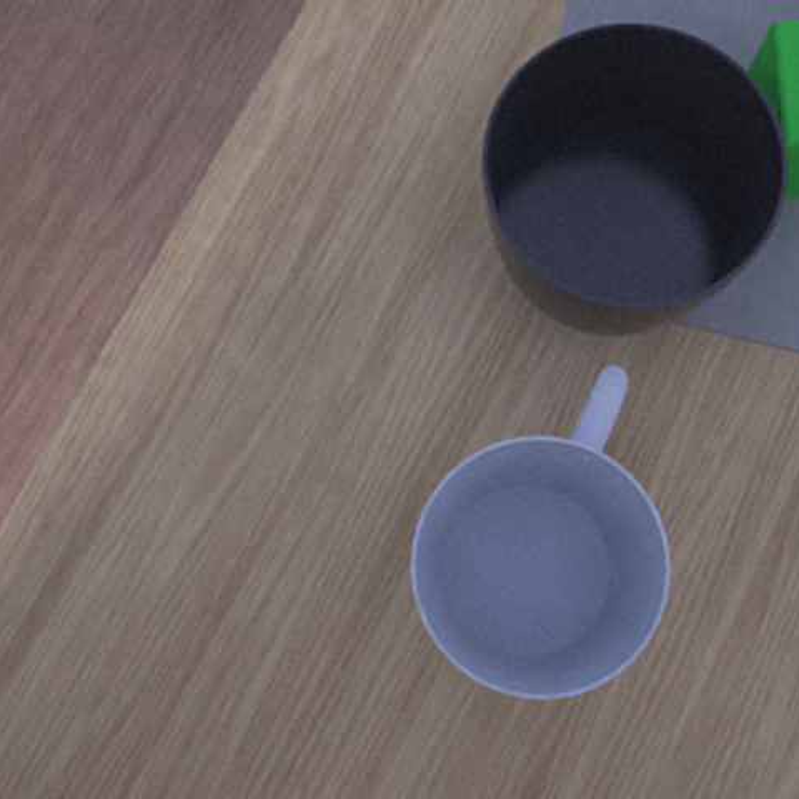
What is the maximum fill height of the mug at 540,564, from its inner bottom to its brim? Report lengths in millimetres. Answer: 85
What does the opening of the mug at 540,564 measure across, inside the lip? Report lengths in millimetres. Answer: 78
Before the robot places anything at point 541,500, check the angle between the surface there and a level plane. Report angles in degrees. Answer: 0
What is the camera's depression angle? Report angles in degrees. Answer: 78
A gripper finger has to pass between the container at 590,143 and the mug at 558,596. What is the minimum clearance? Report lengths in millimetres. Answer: 20
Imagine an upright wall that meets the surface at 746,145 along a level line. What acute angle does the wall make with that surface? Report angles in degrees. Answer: 5
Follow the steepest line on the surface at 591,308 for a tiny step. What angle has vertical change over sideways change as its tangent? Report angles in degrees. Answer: 89
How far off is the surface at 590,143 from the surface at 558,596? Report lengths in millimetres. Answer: 193
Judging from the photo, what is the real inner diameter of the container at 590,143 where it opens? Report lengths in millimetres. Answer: 109
